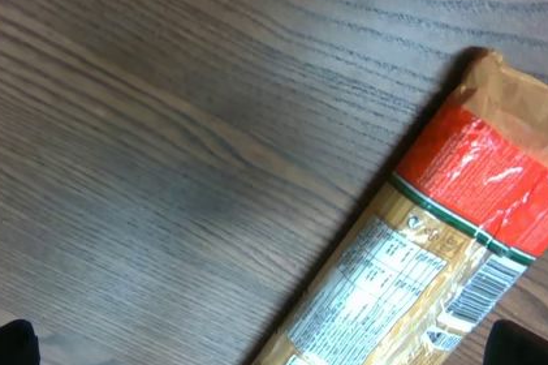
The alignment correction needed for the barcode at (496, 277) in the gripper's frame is 11.7 cm to the right and 5.2 cm down.
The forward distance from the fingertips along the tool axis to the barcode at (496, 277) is 9.3 cm.
